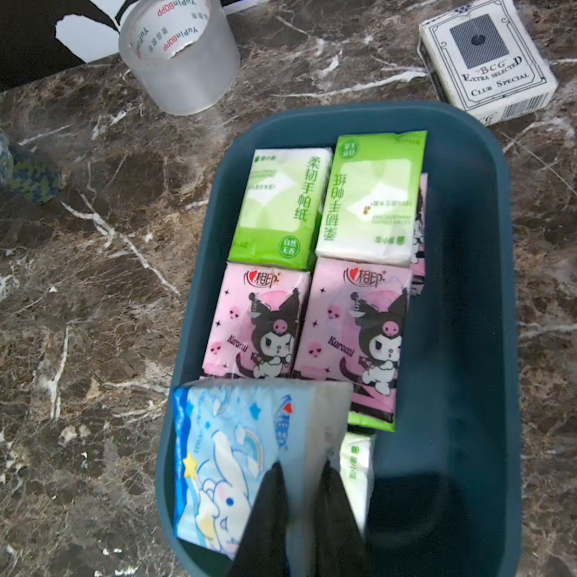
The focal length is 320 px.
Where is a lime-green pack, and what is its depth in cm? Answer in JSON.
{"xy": [283, 195], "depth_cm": 19.4}
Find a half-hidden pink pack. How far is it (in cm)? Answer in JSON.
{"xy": [261, 297], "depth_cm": 18.1}
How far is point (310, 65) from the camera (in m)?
0.297
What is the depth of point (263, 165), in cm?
20.5
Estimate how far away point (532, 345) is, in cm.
20.1
